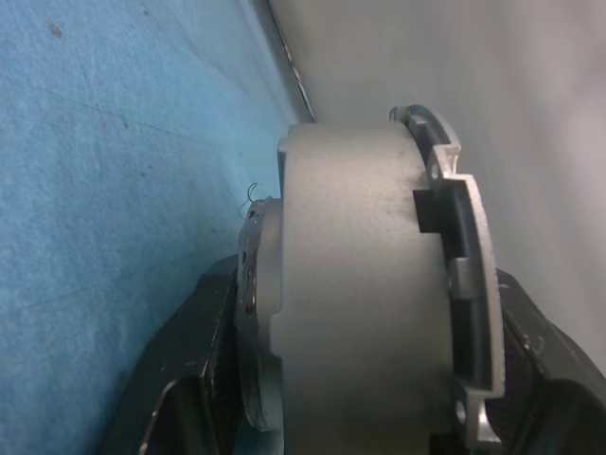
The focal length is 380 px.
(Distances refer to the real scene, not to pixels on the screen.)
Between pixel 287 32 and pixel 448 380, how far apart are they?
0.54 m

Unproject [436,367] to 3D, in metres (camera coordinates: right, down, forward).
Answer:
(0.023, 0.023, 0.063)

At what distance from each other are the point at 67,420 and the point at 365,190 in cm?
6.5

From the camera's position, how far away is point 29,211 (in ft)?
0.23

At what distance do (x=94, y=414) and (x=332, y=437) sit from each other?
0.138 feet

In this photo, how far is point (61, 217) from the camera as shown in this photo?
0.08 m

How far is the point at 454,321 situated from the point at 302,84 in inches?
19.81

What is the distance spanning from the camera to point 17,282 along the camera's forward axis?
0.06m

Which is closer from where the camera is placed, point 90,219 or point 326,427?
point 326,427

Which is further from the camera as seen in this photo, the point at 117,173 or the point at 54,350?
the point at 117,173

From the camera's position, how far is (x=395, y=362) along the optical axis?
6.3 centimetres

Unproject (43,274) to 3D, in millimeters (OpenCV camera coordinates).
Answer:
(-48, 8, 69)

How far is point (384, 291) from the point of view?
62 millimetres

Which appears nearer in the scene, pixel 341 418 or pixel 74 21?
pixel 341 418

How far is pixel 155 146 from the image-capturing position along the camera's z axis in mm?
117

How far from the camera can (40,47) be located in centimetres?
8.6

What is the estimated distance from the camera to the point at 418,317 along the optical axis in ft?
0.20

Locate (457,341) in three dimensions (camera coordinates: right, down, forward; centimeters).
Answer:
(2.7, 1.9, 6.4)

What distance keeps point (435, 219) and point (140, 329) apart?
6.4 centimetres

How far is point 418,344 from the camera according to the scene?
63 millimetres
